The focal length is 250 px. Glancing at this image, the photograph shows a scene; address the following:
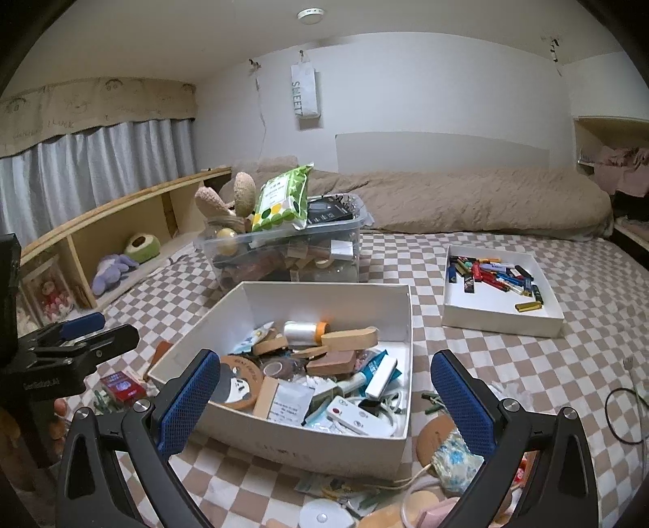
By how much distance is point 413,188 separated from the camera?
0.919 m

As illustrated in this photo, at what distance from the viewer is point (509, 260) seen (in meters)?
0.583

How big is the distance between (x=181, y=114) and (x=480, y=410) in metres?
1.662

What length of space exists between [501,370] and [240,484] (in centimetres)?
41.5

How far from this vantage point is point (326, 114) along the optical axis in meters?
1.045

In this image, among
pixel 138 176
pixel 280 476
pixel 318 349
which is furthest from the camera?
pixel 138 176

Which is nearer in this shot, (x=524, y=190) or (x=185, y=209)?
(x=524, y=190)

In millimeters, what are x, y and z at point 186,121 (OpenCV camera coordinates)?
(-841, -945, 1109)

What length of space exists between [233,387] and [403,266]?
537mm

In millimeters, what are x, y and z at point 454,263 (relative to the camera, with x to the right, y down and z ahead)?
(350, -43, 627)

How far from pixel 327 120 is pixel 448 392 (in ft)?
4.192

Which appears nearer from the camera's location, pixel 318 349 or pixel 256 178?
pixel 318 349

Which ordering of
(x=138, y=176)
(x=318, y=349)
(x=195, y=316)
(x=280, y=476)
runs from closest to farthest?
(x=280, y=476), (x=318, y=349), (x=195, y=316), (x=138, y=176)

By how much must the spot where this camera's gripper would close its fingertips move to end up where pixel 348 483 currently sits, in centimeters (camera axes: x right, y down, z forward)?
(2.2, 18.1, 7.2)

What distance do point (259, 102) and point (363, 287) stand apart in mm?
1242

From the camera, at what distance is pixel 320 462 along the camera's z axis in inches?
8.08

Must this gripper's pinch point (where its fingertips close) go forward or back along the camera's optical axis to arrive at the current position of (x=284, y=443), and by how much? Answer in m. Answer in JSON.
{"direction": "forward", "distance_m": 0.070}

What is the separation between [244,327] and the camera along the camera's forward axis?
465 mm

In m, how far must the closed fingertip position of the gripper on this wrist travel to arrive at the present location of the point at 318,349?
0.246

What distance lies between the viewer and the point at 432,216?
2.765ft

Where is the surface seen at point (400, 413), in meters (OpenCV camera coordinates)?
(0.098, 0.177, 0.288)

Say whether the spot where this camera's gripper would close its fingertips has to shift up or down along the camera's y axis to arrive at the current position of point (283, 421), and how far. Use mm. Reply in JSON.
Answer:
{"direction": "down", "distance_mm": 133}

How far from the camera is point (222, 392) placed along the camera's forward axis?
28.3cm

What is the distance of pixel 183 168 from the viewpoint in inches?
47.11

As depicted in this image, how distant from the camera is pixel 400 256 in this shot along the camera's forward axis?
2.389 ft

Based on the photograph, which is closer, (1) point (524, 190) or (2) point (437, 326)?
(2) point (437, 326)

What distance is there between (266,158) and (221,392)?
120.7 cm
